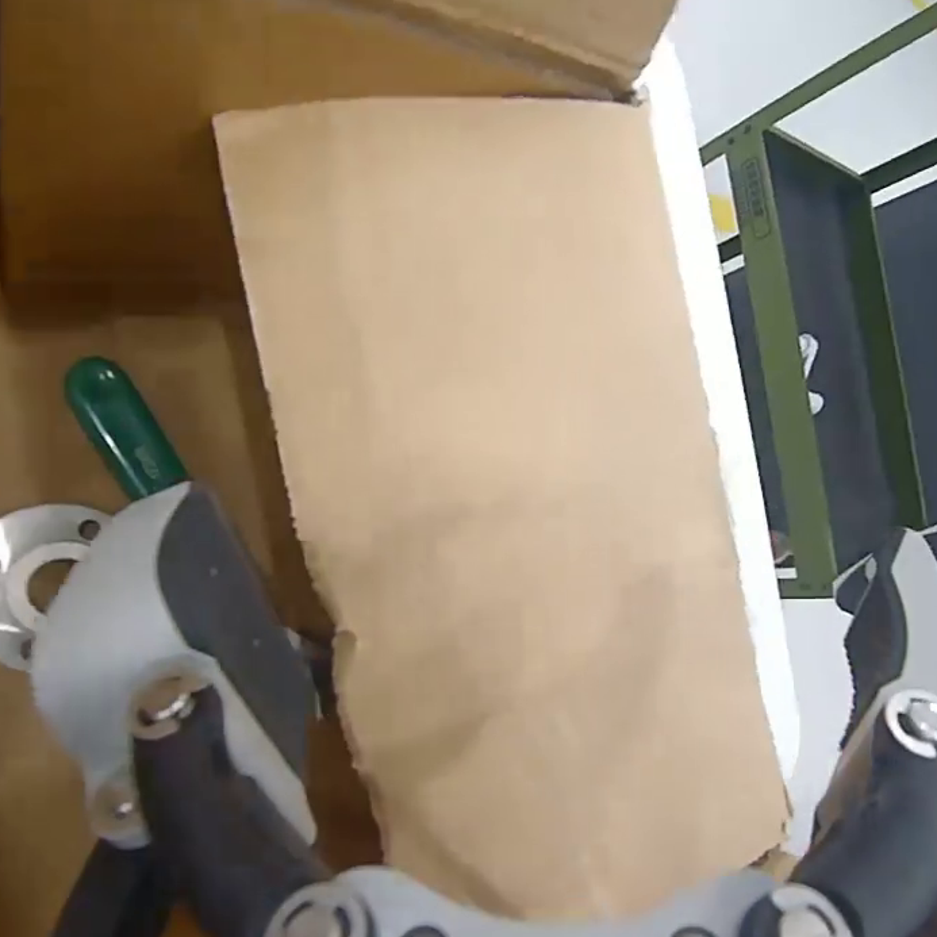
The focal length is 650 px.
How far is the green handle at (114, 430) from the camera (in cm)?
21.0
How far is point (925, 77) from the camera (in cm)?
307.8
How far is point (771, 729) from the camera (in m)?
0.199
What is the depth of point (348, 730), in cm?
15.9
